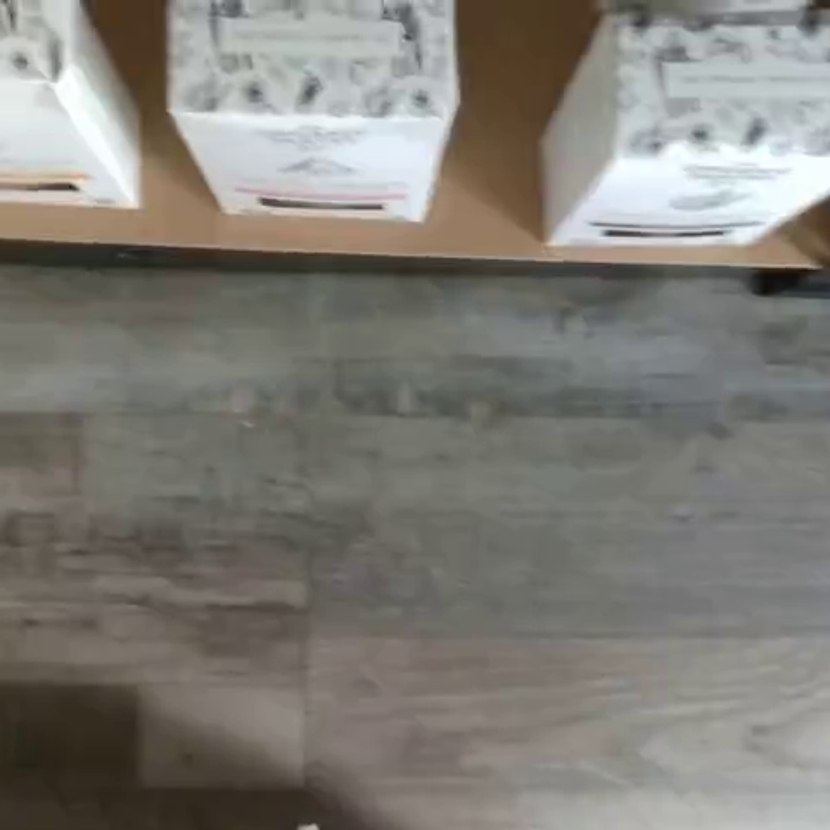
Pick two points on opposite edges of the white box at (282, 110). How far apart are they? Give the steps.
Physical size ≈ 12.0 cm
Edge pixels: (172, 110), (455, 110)
Apparent size = 455 - 172 = 283 px
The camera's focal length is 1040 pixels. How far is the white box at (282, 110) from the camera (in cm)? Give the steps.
Distance = focal length · physical size / apparent size = 1040 · 12.0 / 283 = 44.1 cm
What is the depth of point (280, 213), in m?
0.611
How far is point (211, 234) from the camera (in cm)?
62.4
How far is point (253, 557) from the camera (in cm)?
68.0
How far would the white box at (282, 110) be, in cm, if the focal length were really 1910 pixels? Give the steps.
Distance = focal length · physical size / apparent size = 1910 · 12.0 / 283 = 81.0 cm
